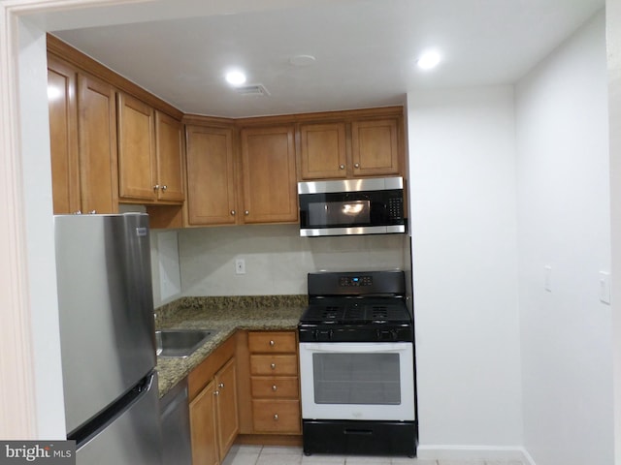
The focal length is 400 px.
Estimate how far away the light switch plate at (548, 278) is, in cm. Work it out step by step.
Edge pixels: (547, 265), (548, 291)
Physical span ~ 13.5 cm
Span in the image = sqrt((548 - 547)**2 + (291 - 265)**2) = 26 px
Distance = focal length * physical span / span in the image = 400 * 13.5 / 26 = 207.7 cm
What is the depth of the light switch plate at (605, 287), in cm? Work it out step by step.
Edge pixels: (605, 271), (605, 304)
Physical span ~ 12.7 cm
Span in the image = 304 - 271 = 33 px
Distance = focal length * physical span / span in the image = 400 * 12.7 / 33 = 153.9 cm
